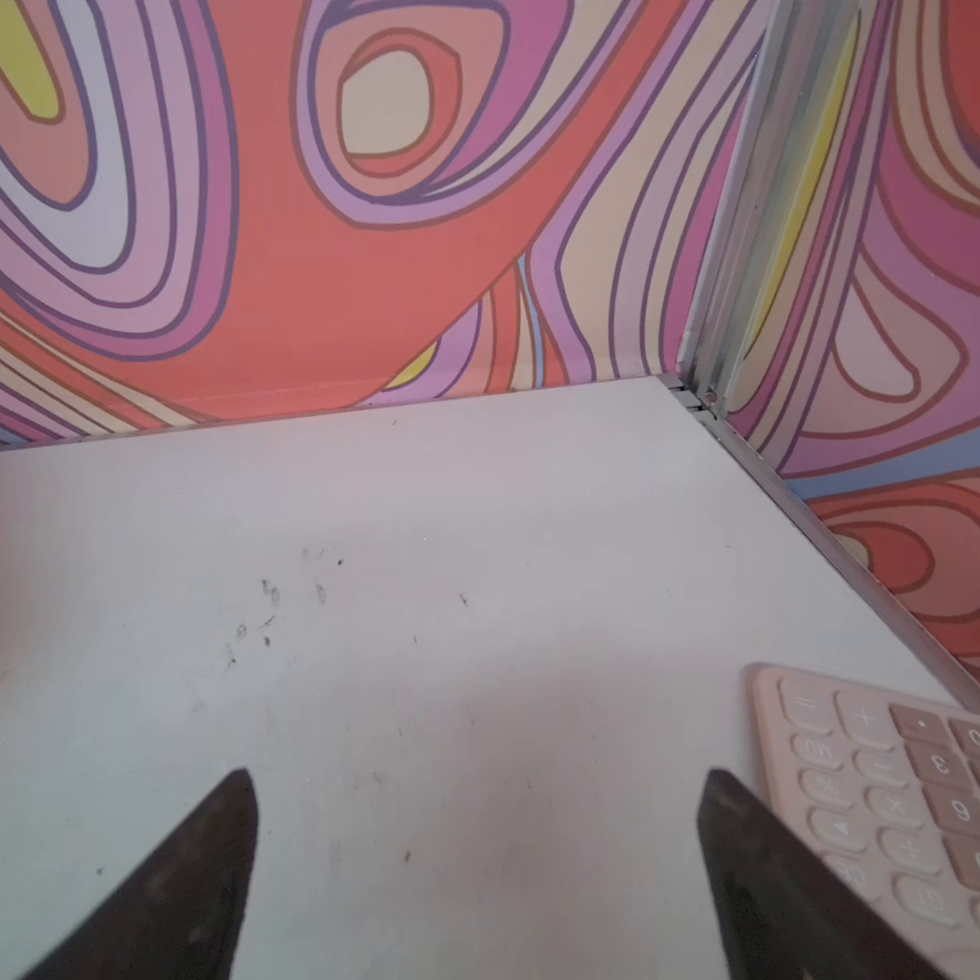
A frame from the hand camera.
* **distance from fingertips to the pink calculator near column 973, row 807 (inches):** 8.2
